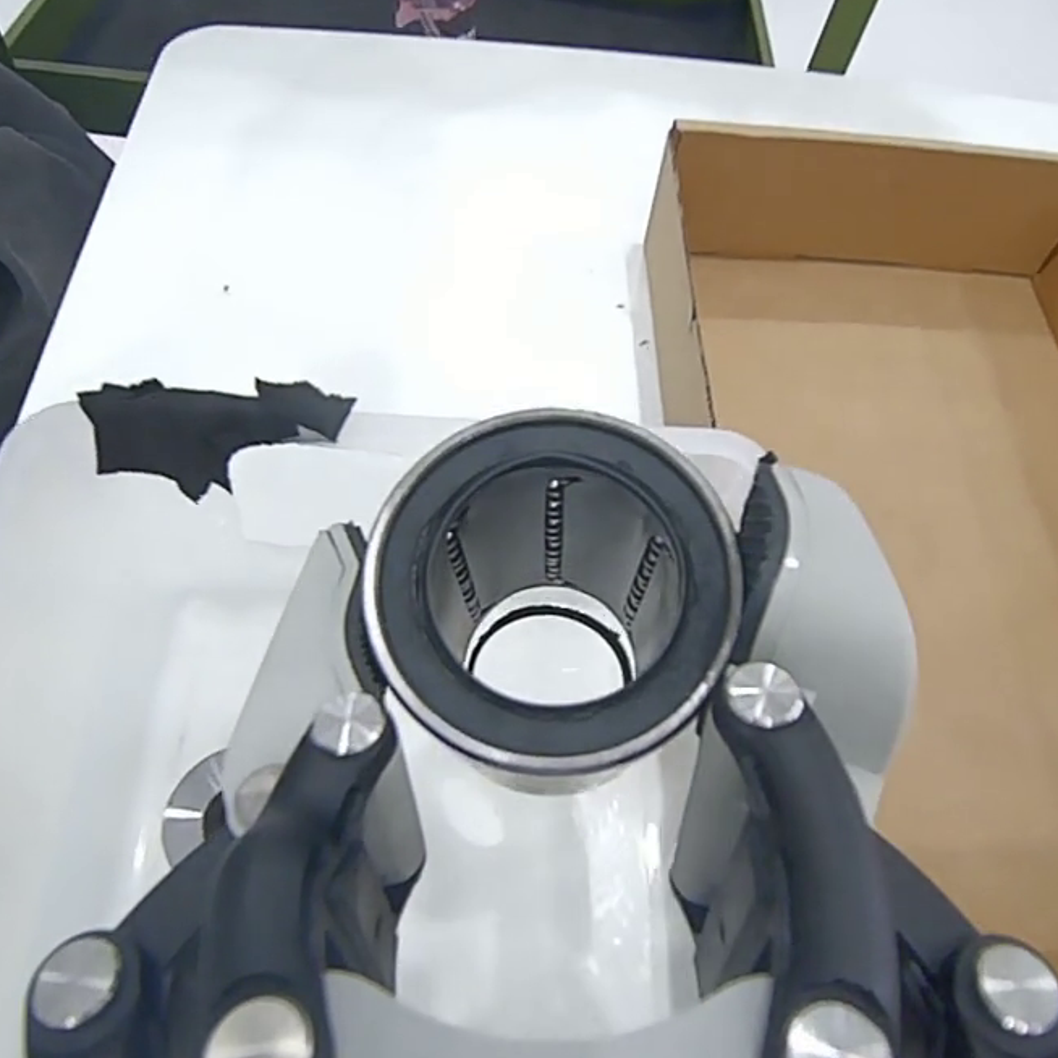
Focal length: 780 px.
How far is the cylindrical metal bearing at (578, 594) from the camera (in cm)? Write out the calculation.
True size ≈ 5.1 cm
Edge pixels: (363, 594), (740, 594)
Size in pixels = 740 - 363 = 377 px
Depth = focal length × true size / size in pixels = 780 × 5.1 / 377 = 10.6 cm
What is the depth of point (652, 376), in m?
0.34
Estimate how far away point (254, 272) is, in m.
0.35
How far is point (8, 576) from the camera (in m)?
0.18
